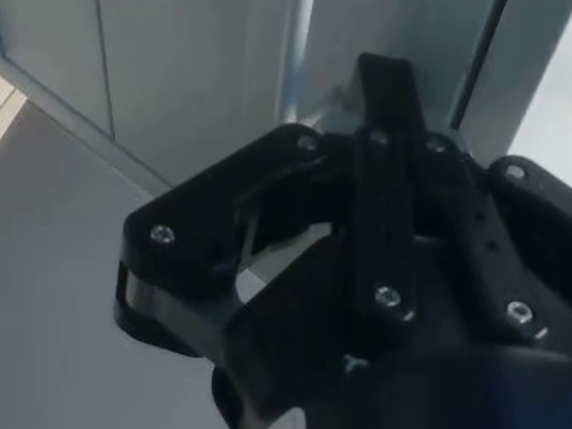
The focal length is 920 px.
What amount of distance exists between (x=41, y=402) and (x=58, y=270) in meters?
0.185

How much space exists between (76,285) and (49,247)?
7.4cm

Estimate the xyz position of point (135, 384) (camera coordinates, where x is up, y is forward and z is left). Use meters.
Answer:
(-0.229, 1.233, 0.203)

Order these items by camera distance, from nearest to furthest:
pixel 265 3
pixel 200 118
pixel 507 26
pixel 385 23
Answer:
pixel 507 26 < pixel 385 23 < pixel 265 3 < pixel 200 118

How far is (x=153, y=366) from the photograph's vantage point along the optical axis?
123.5 cm

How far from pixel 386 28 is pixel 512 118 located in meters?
0.041

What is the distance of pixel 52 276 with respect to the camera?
130.2cm

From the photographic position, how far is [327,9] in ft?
0.852

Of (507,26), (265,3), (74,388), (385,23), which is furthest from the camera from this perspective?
(74,388)

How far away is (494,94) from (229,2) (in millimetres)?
97

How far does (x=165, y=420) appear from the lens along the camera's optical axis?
1210mm

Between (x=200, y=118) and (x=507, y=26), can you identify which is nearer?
(x=507, y=26)

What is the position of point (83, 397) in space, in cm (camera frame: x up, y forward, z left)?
(-24.9, 123.9, 27.4)

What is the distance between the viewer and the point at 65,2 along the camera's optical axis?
1.211 feet

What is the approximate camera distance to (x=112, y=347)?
4.111 ft

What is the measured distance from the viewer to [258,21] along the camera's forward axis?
11.29 inches

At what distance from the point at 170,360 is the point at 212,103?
0.934 metres

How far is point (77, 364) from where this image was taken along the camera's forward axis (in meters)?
1.255

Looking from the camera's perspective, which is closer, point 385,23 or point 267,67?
point 385,23

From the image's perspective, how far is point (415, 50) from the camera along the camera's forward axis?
0.245 metres

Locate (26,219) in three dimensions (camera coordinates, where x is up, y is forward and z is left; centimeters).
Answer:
(-0.7, 133.7, 38.0)

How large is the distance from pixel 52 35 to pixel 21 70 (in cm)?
5.6
